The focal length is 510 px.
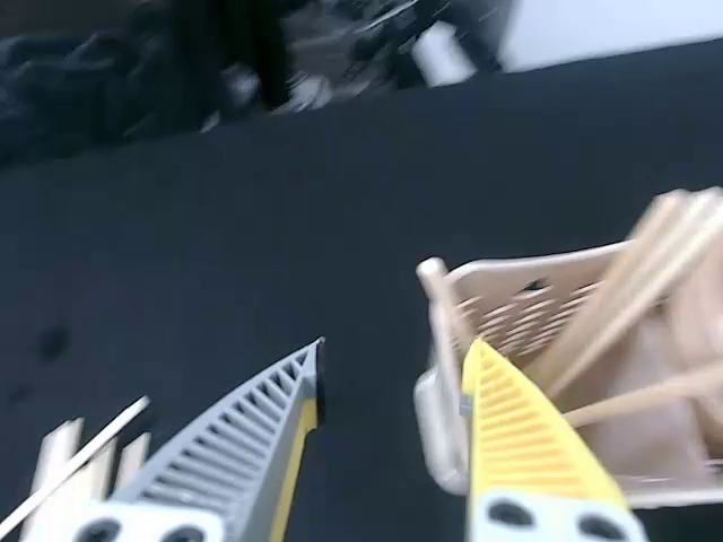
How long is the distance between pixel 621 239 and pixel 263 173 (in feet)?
0.821

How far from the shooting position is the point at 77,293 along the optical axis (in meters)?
0.330

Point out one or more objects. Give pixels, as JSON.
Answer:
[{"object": "leaning chopstick", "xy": [438, 282]}, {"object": "basket", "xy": [532, 311]}]

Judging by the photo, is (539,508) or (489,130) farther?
(489,130)

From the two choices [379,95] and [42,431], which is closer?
[42,431]

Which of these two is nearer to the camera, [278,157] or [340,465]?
[340,465]

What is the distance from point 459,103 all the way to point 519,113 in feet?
0.151

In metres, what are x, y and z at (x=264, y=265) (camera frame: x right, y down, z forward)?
(-0.055, 0.001, 0.338)

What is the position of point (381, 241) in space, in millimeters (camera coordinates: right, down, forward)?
(22, -16, 346)

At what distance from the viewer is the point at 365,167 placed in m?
0.372

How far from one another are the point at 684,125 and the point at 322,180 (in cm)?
27.7

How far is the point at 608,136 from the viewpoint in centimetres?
38.5

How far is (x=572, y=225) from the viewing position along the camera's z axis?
35.1cm

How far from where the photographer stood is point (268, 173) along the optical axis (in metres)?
0.370

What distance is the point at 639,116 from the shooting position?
0.394 meters

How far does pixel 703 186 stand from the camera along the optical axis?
365 mm

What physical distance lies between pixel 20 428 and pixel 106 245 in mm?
121

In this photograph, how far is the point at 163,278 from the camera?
334mm
